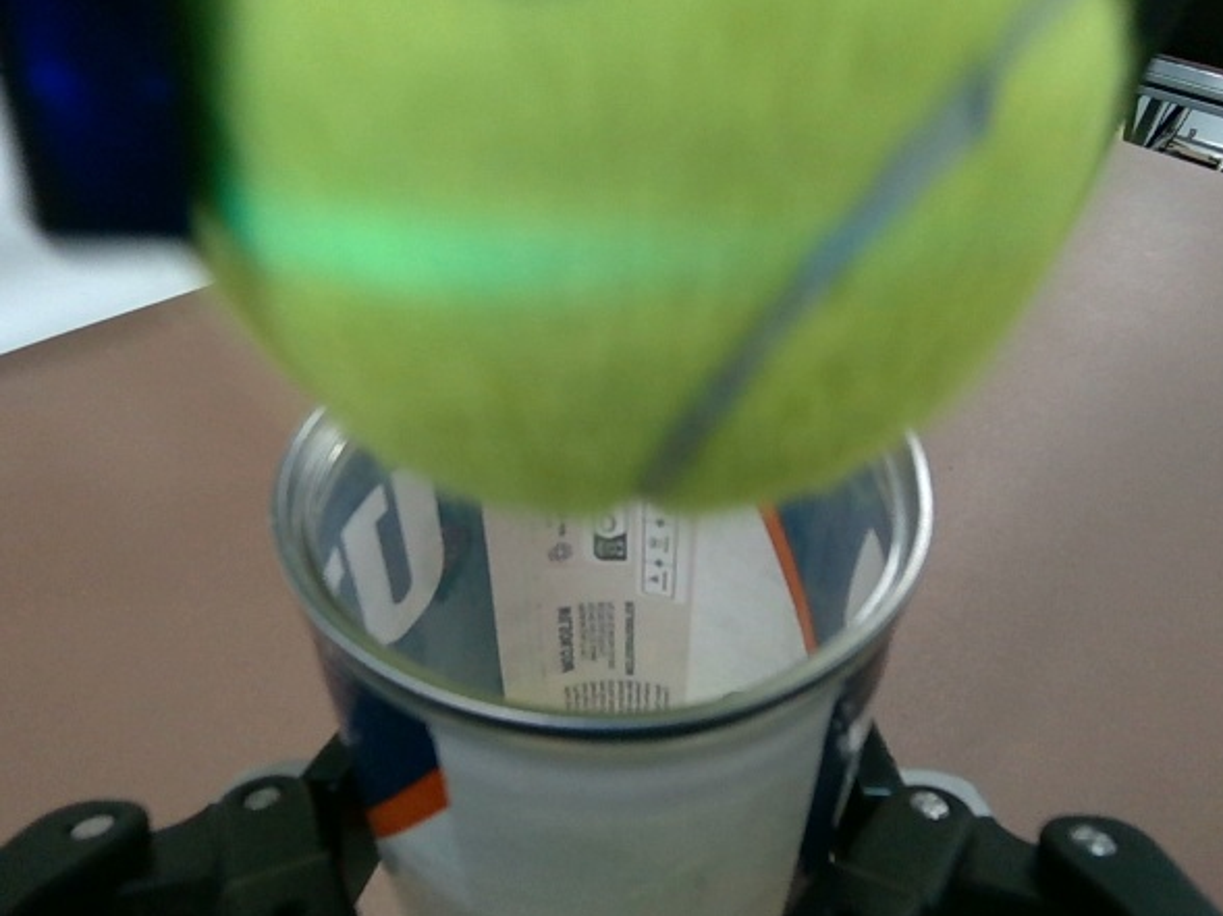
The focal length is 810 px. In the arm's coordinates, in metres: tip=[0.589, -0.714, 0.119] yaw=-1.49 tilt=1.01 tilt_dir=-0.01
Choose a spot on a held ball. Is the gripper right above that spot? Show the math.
Held ball: at (665, 200)
Where the gripper would land: (620, 741)
Error right in the image: about -0.005 m, ignoring height (the point only appears right of the landing spot because of the viewpoint)
Error up in the image: about -0.029 m, ignoring height (the point only appears above the landing spot because of the viewpoint)
Image right, in the arm's axes = (cos(yaw), sin(yaw)) = (cos(-1.49), sin(-1.49)) = (0.081, -0.997)
Image up, in the arm's axes = (-sin(yaw), cos(yaw)) = (0.997, 0.081)
Move = error right * image right + error up * image up = -0.005 * (0.081, -0.997) + (-0.029) * (0.997, 0.081) = (-0.029, 0.003) m
Goal = tip + move = (0.589, -0.714) + (-0.029, 0.003) = (0.560, -0.711) m
Distance to move = sqrt((-0.029)^2 + 0.003^2) = 0.029 m
Lined up (within 0.02 m)? 0.029 >= 0.02, so no
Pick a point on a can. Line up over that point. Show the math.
Can: at (605, 759)
Where the gripper would land: (620, 741)
Error right in the image: about -0.006 m
Error up in the image: about -0.045 m
Image right, in the arm's axes = (cos(yaw), sin(yaw)) = (cos(-1.49), sin(-1.49)) = (0.081, -0.997)
Image up, in the arm's axes = (-sin(yaw), cos(yaw)) = (0.997, 0.081)
Move = error right * image right + error up * image up = -0.006 * (0.081, -0.997) + (-0.045) * (0.997, 0.081) = (-0.045, 0.002) m
Goal = tip + move = (0.589, -0.714) + (-0.045, 0.002) = (0.544, -0.712) m
Distance to move = sqrt((-0.045)^2 + 0.002^2) = 0.045 m
Lined up to begin with (within 0.02 m)? 0.045 >= 0.02, so no
